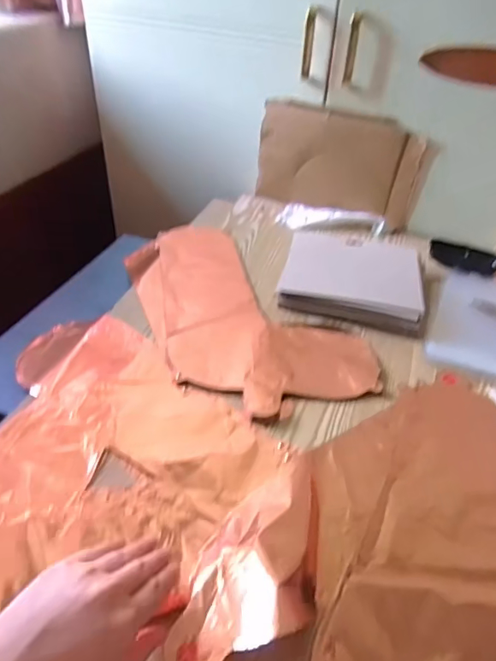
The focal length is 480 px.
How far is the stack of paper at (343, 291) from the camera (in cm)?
71.0
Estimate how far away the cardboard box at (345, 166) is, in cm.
84.3
